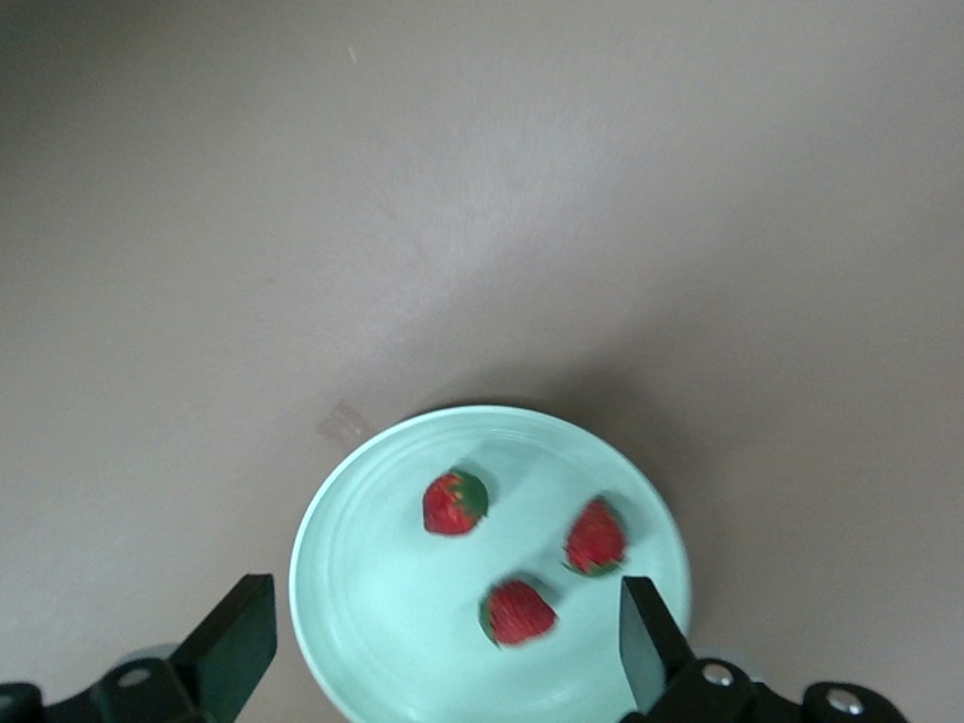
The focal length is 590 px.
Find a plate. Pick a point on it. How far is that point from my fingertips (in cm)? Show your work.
Where the fingertips would meet: at (450, 588), depth: about 16.4 cm
Plate: at (354, 589), depth: about 30.8 cm
Forward = object depth - fingertip depth = 30.8 - 16.4 = 14.4 cm
Right of the fingertips: about -6.0 cm
Down from the fingertips: about 5.5 cm
Total distance = sqrt(forward^2 + right^2 + down^2) = sqrt(14.4^2 + (-6.0)^2 + 5.5^2) = 16.5 cm
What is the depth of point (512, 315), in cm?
28.9
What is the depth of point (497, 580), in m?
0.31
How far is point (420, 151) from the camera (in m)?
0.28
